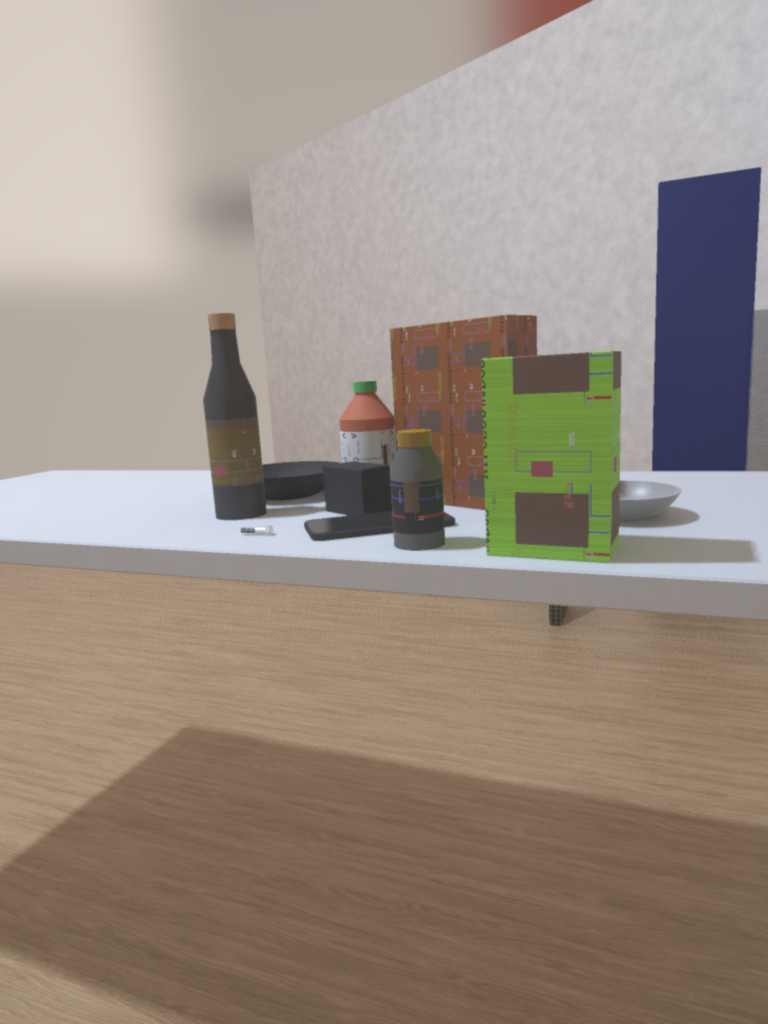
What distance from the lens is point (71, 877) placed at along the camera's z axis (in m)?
1.23

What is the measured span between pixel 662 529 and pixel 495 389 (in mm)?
221

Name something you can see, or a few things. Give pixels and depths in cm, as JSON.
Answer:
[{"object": "bowl", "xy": [293, 484], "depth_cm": 85.4}, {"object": "bottle", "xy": [232, 428], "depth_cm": 76.0}]

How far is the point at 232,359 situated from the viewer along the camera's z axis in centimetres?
76.2

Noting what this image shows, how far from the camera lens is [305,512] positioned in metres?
0.80

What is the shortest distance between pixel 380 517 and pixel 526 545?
0.647ft

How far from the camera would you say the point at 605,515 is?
1.724 feet

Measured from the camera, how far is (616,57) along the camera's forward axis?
10.241 ft

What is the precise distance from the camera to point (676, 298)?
7.328 feet

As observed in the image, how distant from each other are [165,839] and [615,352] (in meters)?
1.25

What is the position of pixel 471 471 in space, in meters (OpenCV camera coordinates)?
(0.098, -0.045, 0.760)

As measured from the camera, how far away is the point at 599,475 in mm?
521

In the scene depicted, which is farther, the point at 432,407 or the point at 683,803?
the point at 683,803

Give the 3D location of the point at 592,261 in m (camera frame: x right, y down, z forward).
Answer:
(1.040, -1.249, 3.384)

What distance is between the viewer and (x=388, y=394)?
467.3 cm

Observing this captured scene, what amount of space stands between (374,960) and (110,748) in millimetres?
922

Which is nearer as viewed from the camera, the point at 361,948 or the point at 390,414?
the point at 390,414

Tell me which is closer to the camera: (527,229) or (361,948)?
(361,948)
